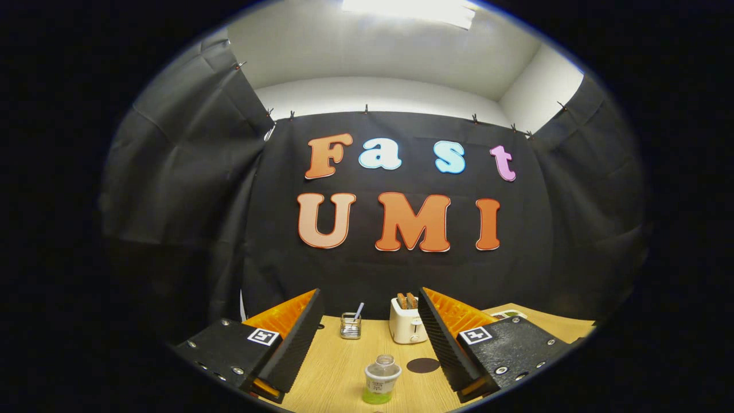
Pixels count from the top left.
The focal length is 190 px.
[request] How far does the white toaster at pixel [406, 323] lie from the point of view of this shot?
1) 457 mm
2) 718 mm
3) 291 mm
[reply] 1
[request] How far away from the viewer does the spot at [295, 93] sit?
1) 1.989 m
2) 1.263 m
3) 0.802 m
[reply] 1
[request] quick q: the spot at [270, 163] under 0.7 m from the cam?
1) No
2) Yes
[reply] 1
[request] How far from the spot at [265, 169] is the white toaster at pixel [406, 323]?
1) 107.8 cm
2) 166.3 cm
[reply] 1
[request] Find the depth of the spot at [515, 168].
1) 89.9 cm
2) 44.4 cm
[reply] 1
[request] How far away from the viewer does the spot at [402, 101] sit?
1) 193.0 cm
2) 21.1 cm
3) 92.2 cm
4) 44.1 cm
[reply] 1
